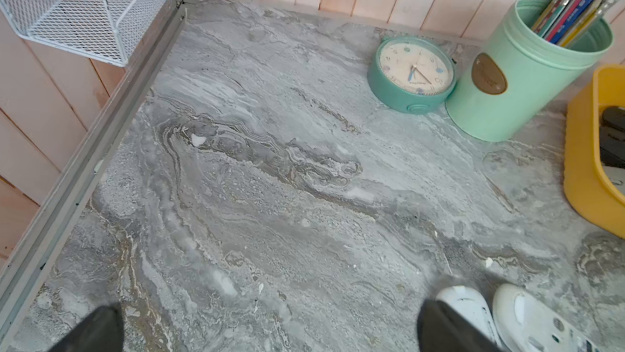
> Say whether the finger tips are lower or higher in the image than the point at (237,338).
higher
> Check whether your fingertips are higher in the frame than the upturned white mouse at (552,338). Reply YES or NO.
YES
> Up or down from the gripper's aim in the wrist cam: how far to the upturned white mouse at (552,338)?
down 20.5 centimeters
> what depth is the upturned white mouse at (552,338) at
about 29.6 centimeters
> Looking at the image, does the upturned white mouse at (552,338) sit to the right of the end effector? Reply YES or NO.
YES
